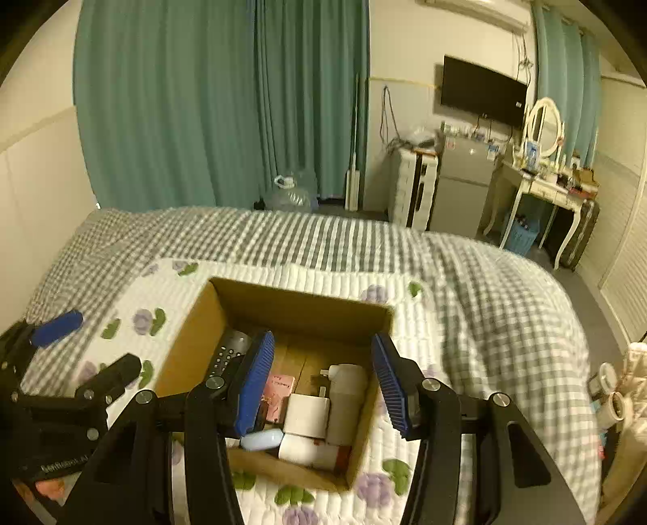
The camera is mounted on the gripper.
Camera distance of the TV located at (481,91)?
Approx. 122cm

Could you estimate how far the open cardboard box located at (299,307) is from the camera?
Approx. 29cm

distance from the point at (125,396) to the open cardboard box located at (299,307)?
Approx. 31cm

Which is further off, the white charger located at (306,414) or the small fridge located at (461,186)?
The small fridge

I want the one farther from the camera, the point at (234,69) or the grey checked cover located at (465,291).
The point at (234,69)

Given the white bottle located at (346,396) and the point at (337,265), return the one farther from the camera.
The point at (337,265)

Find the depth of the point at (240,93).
Approx. 148cm

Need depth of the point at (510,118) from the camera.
Approx. 126cm

